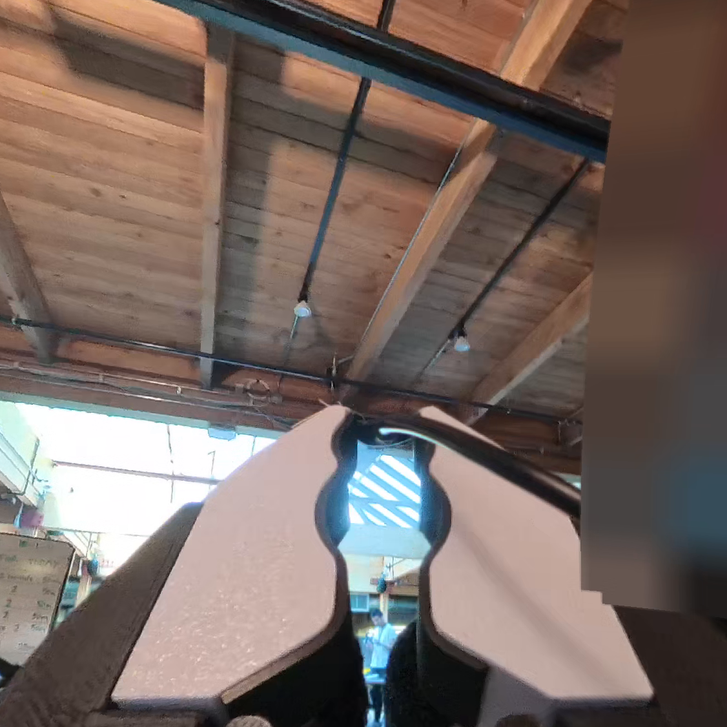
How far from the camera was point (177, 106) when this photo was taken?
9.465 ft

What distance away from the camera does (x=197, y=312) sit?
426.0 centimetres

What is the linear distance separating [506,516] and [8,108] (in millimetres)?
3590

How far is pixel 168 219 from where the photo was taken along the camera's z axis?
3495 millimetres

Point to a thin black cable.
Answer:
(492,453)

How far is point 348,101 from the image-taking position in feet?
9.20

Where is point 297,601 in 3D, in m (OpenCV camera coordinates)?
(-0.009, 0.035, 0.071)

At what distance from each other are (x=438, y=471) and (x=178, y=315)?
4.47 meters

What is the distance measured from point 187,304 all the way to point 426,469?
432.7 cm

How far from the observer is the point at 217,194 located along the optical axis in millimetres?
2941

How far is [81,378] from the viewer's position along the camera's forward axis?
4.41m

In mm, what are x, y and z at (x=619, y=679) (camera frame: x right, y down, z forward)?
(32, 40, 57)

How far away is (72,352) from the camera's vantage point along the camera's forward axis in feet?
15.14

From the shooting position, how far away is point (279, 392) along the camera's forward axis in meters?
4.90
